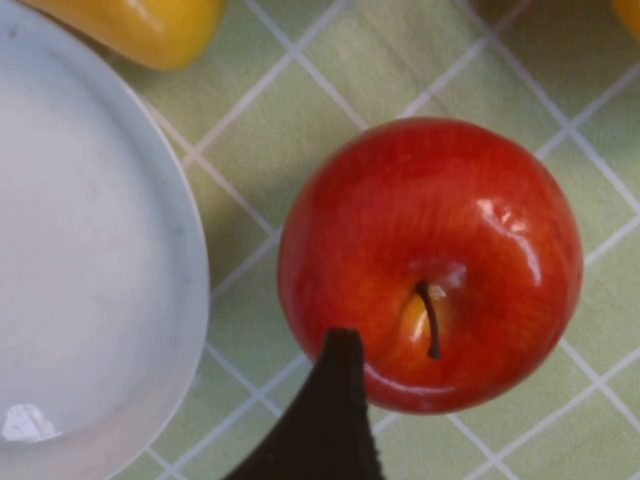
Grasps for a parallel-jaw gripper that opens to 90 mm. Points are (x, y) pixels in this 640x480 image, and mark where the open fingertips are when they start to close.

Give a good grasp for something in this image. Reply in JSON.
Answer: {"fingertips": [[270, 332], [585, 187]]}

